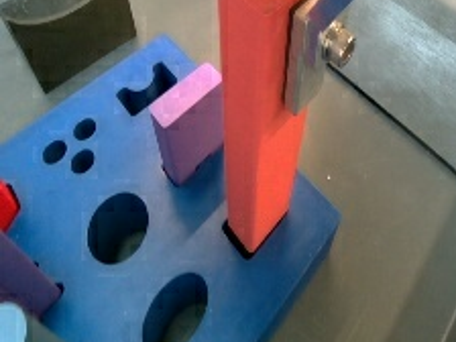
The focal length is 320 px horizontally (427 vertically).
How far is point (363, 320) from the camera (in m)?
0.248
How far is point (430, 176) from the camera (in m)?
0.314
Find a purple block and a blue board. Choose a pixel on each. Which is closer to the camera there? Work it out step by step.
Purple block: at (188, 119), depth ≈ 22.2 cm
Blue board: at (90, 180), depth ≈ 24.7 cm
Depths: 22.2 < 24.7
Closer: purple block
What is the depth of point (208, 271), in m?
0.215
